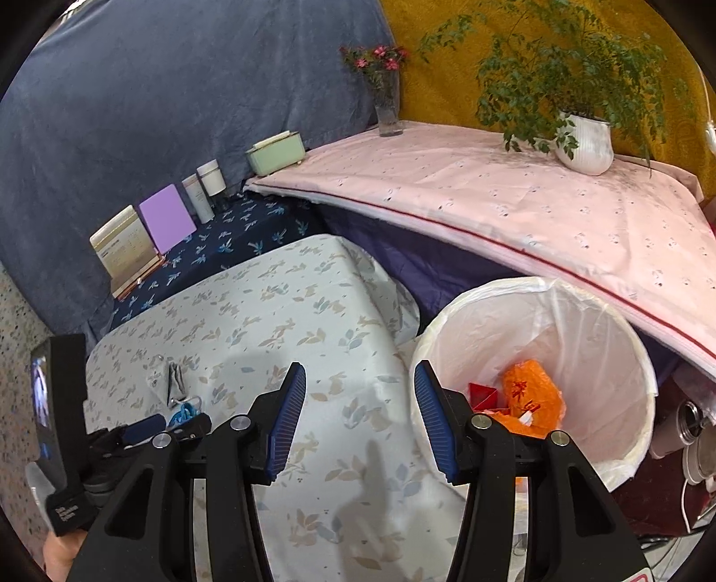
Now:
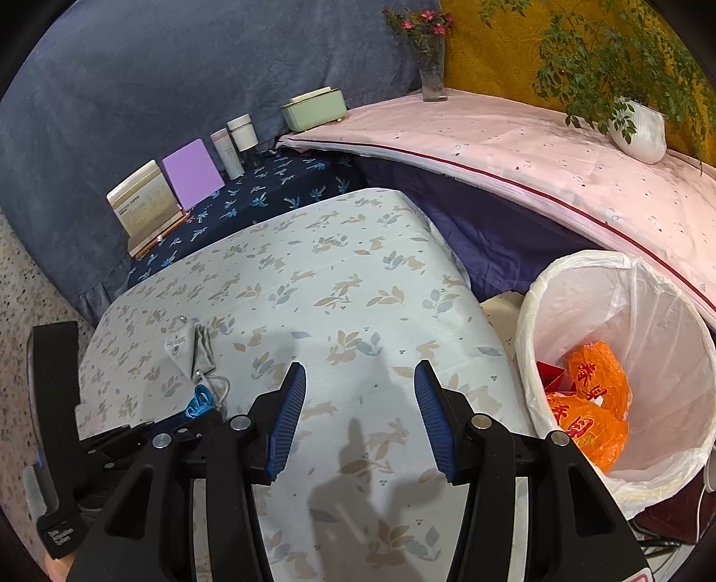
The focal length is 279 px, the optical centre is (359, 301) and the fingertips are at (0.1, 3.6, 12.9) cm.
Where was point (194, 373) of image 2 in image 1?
[169, 401]
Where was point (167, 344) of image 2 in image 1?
[148, 379]
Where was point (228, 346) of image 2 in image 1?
[194, 379]
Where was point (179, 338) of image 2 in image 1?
[157, 373]
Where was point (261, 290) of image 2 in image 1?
[220, 334]
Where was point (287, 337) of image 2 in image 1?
[238, 372]
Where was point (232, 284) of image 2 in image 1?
[198, 328]
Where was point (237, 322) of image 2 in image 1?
[202, 360]
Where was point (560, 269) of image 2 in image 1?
[465, 302]
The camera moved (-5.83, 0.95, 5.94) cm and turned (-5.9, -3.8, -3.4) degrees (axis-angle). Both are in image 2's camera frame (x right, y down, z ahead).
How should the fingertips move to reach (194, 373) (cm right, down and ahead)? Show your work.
Match in image 1: (169, 401)
Lens distortion: too large to triangulate
Depth by eye ~ 23.3 cm
Right of the camera ~ -16.4 cm
Down from the camera ~ 7.1 cm
From the fingertips = (right, down, depth) - fingertips = (-16.4, 7.1, 23.3) - (0.1, 3.6, 12.9) = (-16.5, 3.5, 10.4) cm
Would closing now pinch that exact spot? no
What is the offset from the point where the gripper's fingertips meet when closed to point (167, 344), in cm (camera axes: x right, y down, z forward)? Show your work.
Match in image 1: (148, 379)
Lens distortion: too large to triangulate
Depth by eye ~ 26.7 cm
Right of the camera ~ -22.6 cm
Down from the camera ~ 5.1 cm
From the fingertips = (right, down, depth) - fingertips = (-22.6, 5.1, 26.7) - (0.1, 3.6, 12.9) = (-22.7, 1.5, 13.8) cm
Would closing now pinch that exact spot? no
